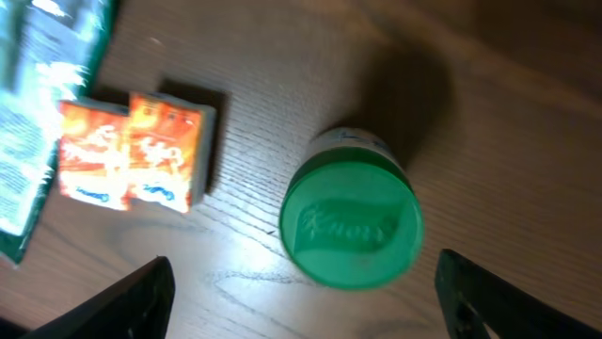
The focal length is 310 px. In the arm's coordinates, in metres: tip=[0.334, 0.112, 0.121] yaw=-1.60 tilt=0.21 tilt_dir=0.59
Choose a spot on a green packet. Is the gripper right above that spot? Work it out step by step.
Green packet: at (55, 34)
Where the gripper would land: (309, 224)
Gap right in the image ~ -0.182 m
Gap up in the image ~ 0.093 m
Image right, in the arm's axes = (cos(yaw), sin(yaw)) = (cos(-1.60), sin(-1.60)) = (-0.029, -1.000)
Image up, in the arm's axes = (-sin(yaw), cos(yaw)) = (1.000, -0.029)
Move = gap right * image right + gap up * image up = -0.182 * (-0.029, -1.000) + 0.093 * (1.000, -0.029) = (0.098, 0.179) m
New position = tip + move = (0.334, 0.112) + (0.098, 0.179) = (0.432, 0.291) m
Distance to move = sqrt(0.098**2 + 0.179**2) = 0.204 m
Lined up (within 0.02 m)? 0.204 >= 0.02, so no
